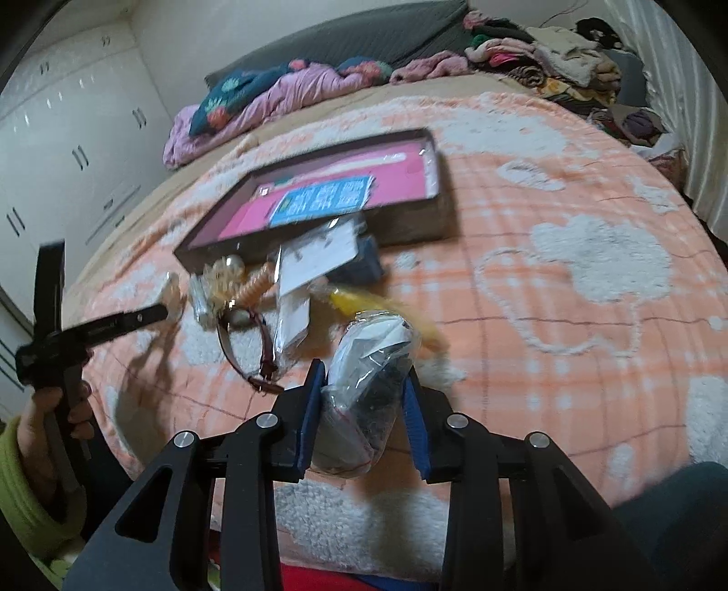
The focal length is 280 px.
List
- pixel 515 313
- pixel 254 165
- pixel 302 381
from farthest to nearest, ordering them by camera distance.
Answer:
1. pixel 254 165
2. pixel 302 381
3. pixel 515 313

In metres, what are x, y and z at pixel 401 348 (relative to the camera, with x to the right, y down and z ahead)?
(0.016, 0.020, 0.112)

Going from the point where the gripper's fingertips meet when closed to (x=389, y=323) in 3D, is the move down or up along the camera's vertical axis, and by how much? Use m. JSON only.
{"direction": "up", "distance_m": 0.026}

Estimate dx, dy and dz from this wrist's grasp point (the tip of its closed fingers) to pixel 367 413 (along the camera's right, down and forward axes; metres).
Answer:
(0.001, 0.008, -0.027)

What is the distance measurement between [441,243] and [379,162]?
8.37 inches

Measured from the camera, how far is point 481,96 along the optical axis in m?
0.562

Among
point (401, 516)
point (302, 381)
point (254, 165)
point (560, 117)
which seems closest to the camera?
point (401, 516)

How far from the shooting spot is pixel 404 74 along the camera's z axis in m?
1.052

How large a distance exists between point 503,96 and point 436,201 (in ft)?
2.093

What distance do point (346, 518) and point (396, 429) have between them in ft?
0.206

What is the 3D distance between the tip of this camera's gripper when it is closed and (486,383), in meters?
0.068

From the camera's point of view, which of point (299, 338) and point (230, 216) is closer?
point (299, 338)

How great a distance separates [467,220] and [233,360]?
0.227 meters

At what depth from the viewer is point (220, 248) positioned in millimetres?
257

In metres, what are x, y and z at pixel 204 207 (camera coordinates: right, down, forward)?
(-0.290, -0.168, 0.438)

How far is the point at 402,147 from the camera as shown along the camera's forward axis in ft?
1.179

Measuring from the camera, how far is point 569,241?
0.579 feet

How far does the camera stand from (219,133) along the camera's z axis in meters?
1.272

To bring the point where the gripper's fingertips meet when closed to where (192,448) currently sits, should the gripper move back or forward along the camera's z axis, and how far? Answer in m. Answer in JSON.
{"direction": "back", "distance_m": 0.073}

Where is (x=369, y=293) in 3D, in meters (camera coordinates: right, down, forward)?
(0.005, -0.004, 0.204)

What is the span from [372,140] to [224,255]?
0.265 m

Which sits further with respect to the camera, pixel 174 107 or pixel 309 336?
pixel 174 107

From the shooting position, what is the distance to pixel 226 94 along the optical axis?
1.143 m

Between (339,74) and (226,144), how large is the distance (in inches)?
29.64

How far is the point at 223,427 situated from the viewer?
166 millimetres

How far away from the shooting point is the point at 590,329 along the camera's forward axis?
0.441 feet

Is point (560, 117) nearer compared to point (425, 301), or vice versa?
point (425, 301)
